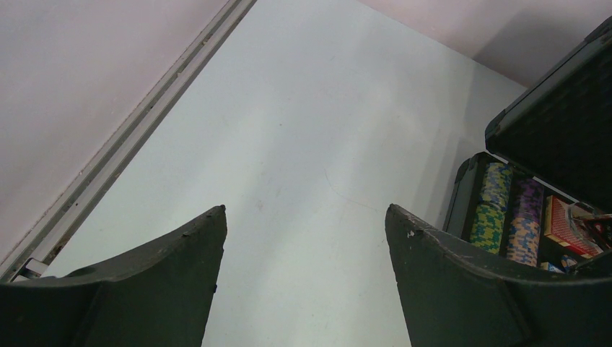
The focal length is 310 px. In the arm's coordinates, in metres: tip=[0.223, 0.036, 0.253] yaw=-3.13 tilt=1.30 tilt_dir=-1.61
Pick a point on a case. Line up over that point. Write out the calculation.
Case: pixel (469, 195)
Spot straight below the gripper: (264, 274)
Offset right in the image ≈ 0.271 m
Offset up in the image ≈ 0.104 m
Image right, in the arm's axes = (cos(yaw), sin(yaw)) = (cos(-3.13), sin(-3.13)) = (-1.000, -0.012)
Image up, in the arm's axes = (-sin(yaw), cos(yaw)) = (0.012, -1.000)
Move = offset right × image right + offset up × image up = 0.271 × (-1.000, -0.012) + 0.104 × (0.012, -1.000) = (-0.270, -0.107) m
Goal = tip + move = (0.223, 0.036) + (-0.270, -0.107) = (-0.047, -0.071) m
Length of the move = √((-0.270)² + (-0.107)²) = 0.290 m
Lined up before the move (within 0.02 m)? 0.290 ≥ 0.02, so no
